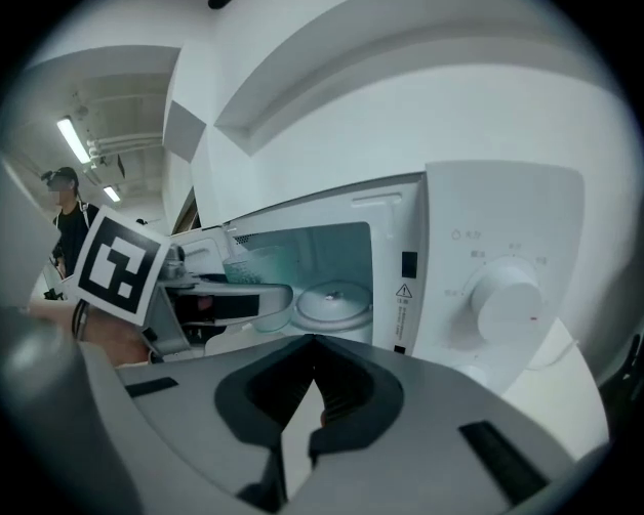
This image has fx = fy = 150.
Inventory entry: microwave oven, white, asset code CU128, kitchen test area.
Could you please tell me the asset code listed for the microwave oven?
The asset code listed is CU128.

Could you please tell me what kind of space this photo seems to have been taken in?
An indoor room with white walls.

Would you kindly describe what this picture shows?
A gripper is in front of an open white microwave, with another gripper bearing a black-and-white square marker reaching in from the left and a person in dark clothes in the background.

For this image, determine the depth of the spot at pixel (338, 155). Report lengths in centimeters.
37.8

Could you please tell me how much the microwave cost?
Sorry, the photo can't show its price.

